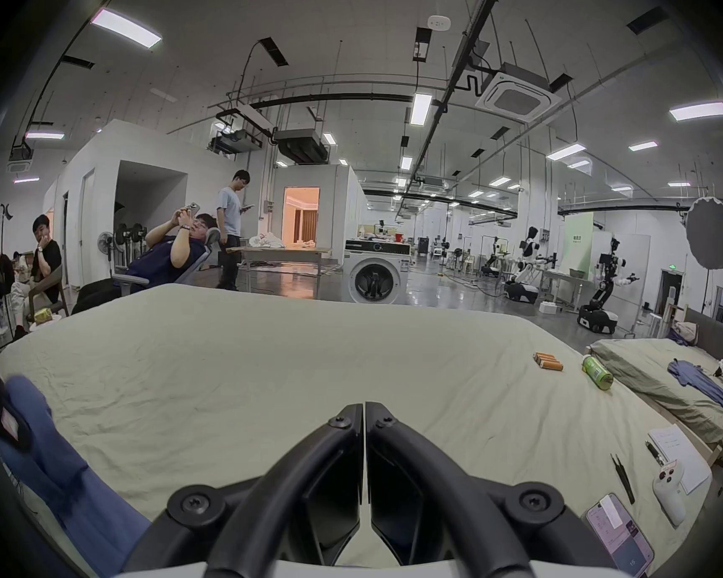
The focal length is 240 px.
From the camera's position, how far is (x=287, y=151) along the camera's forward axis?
553.5 centimetres

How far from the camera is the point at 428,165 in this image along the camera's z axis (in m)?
8.04

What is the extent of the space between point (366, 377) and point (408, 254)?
173.1 cm

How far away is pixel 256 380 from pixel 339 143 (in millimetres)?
9729

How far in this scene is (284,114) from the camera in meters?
5.68

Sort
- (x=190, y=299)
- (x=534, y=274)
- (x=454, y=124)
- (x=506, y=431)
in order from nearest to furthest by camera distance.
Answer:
1. (x=506, y=431)
2. (x=190, y=299)
3. (x=534, y=274)
4. (x=454, y=124)

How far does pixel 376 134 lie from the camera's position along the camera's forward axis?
25.635ft

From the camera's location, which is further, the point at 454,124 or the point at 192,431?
the point at 454,124

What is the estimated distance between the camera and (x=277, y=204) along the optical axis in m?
6.91

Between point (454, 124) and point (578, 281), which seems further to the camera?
point (454, 124)

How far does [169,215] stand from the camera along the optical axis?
14.481ft

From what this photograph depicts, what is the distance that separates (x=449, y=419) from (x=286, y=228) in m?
7.88

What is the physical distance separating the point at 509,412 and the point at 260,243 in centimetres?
245.8

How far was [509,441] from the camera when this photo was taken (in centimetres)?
28.6

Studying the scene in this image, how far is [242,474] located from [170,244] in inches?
65.37

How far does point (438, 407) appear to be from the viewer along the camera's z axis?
1.273 ft

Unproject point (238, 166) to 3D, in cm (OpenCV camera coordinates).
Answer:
(-367.2, -369.2, 598.2)

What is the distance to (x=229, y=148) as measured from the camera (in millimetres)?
5314

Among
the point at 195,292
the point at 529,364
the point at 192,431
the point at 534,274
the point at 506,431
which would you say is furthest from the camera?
the point at 534,274

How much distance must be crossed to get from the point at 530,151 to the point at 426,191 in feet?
12.63

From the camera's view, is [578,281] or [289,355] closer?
[289,355]

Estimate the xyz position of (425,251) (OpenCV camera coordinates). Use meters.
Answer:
(2.082, -1.246, 7.507)

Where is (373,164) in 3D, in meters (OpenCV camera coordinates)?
(0.438, -4.714, 8.244)
